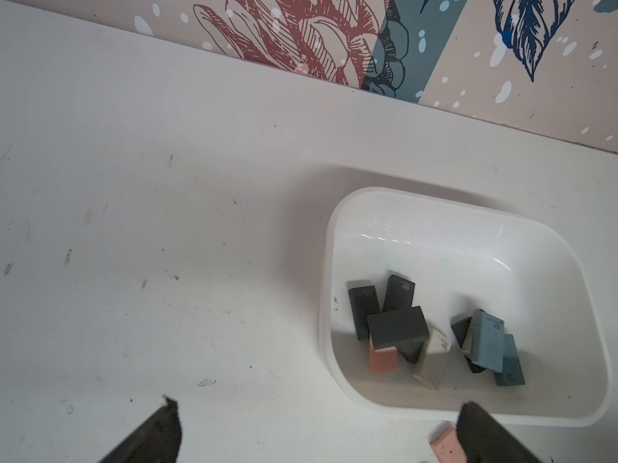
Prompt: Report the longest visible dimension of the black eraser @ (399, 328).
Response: I make the black eraser @ (399, 328) about 46 mm.

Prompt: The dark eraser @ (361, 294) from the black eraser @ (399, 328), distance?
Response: Roughly 48 mm in a straight line.

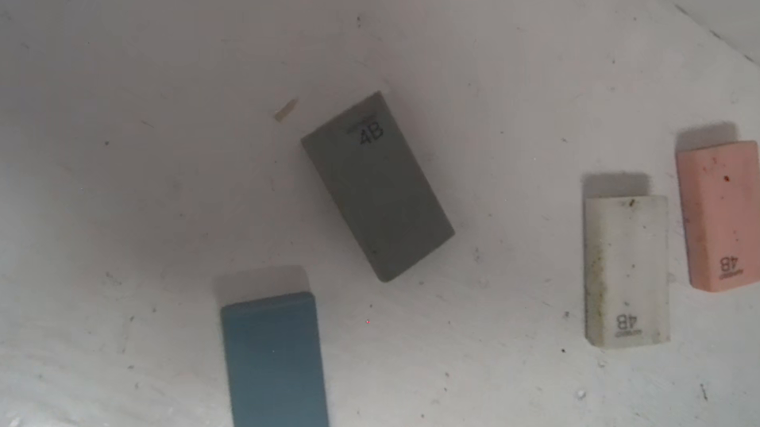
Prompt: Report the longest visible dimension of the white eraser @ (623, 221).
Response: I make the white eraser @ (623, 221) about 43 mm.

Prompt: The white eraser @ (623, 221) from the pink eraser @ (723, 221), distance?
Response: Roughly 38 mm in a straight line.

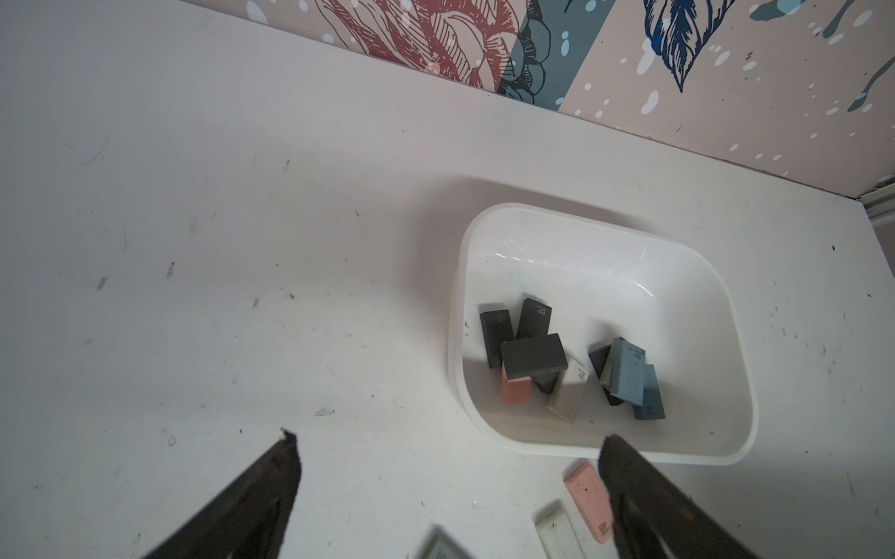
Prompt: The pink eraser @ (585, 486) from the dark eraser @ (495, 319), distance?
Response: Roughly 138 mm in a straight line.

